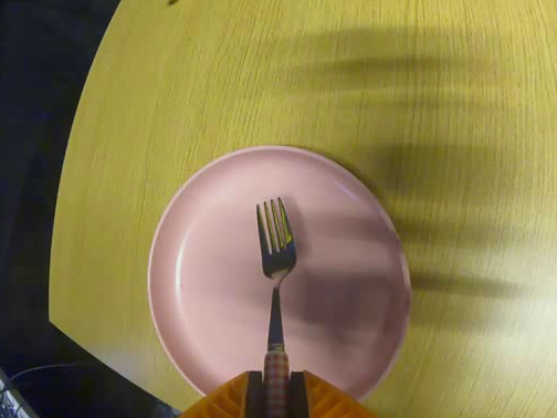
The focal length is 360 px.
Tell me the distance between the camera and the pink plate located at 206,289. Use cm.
27.4
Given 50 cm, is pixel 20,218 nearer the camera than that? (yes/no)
No.
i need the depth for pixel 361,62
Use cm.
24.8
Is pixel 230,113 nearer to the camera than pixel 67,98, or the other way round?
pixel 230,113
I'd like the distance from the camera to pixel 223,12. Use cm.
33.6
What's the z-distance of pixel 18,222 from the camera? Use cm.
70.7
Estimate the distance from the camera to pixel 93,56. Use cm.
77.5
